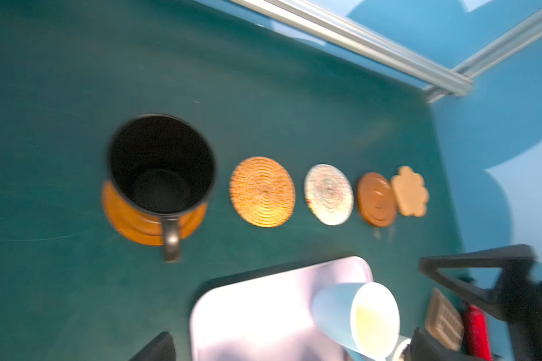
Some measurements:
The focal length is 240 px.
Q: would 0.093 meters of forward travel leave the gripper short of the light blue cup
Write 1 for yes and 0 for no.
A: 1
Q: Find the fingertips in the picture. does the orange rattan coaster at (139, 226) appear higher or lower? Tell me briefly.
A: In the picture, the orange rattan coaster at (139, 226) appears higher than the fingertips.
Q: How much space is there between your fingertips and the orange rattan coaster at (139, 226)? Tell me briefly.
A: About 0.243 meters.
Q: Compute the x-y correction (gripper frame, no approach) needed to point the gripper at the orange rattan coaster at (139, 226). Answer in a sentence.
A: Go 0.167 meters to the left and 0.052 meters down.
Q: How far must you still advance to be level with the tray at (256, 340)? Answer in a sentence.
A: It's 0.146 meters.
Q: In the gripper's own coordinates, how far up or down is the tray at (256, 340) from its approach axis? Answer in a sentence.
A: The up/down offset of the tray at (256, 340) from the tool axis, in the end effector's frame, is 0.207 meters down.
